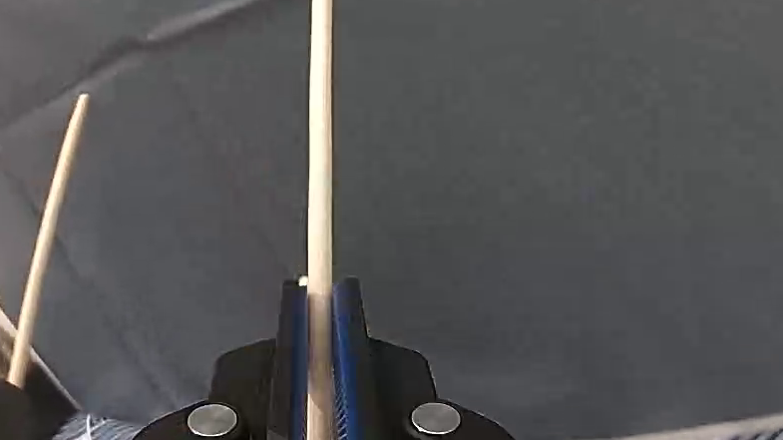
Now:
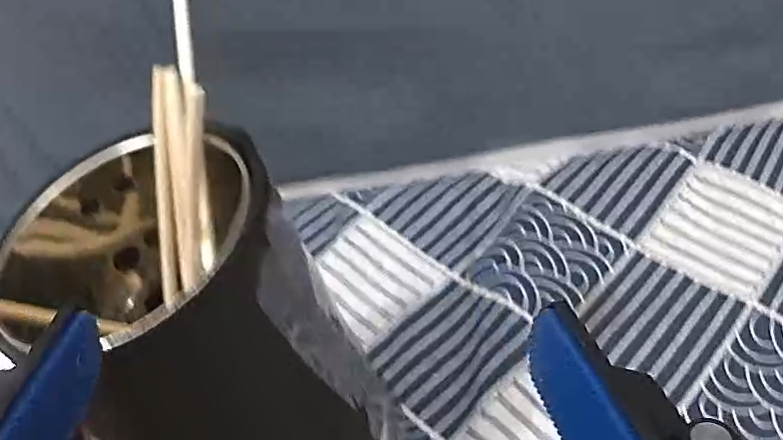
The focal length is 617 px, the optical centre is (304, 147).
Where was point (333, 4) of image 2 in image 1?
[498, 312]
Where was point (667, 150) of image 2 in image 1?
out of view
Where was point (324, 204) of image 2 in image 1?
out of view
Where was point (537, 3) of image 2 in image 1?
[712, 316]
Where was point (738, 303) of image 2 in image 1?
out of view
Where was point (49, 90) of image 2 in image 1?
[193, 334]
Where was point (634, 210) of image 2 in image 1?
out of view
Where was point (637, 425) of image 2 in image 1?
on the gripper
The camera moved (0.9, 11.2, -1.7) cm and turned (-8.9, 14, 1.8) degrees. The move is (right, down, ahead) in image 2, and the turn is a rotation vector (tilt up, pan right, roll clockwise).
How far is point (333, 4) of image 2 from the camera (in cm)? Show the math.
In image 1: (498, 312)
Lens distortion: too large to triangulate
Depth by eye ≈ 33.4 cm
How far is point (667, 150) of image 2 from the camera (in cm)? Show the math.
In image 1: out of view, so can't triangulate
Depth by eye ≈ 33.1 cm
